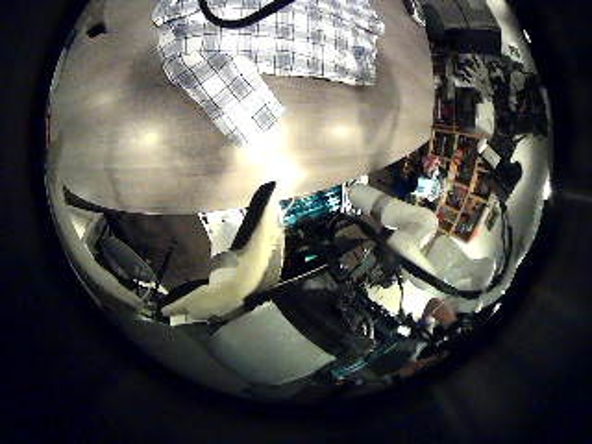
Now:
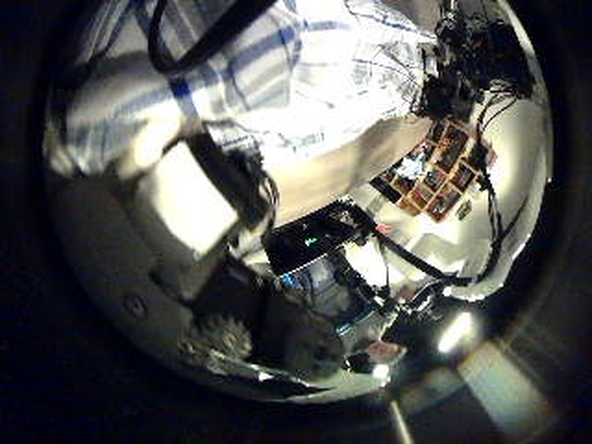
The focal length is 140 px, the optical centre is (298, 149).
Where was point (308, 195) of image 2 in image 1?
[286, 164]
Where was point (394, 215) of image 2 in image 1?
[403, 211]
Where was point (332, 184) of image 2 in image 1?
[312, 158]
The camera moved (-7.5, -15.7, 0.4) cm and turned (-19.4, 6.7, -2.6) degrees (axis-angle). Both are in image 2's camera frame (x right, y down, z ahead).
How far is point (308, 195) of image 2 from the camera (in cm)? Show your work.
In image 1: (286, 164)
Lens distortion: small
Corrected for the turn = (286, 164) rotated by (19.4, -6.7, 2.6) degrees = (269, 115)
Parallax in y = 115 - 195 = -80 px
Pixels from centre = 115 - 149 = -34 px
Depth = (focal length × move down - pixels from centre × move ahead) / parallax = (140 × (-15.7) - (-34) × 0.4) / (-80) = (-2198 - (-13.6)) / (-80) = -2184.4 / (-80) = 27.3 cm
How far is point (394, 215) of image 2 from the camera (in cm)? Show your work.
In image 1: (403, 211)
Lens distortion: too large to triangulate
Estimated depth ≈ 38.9 cm
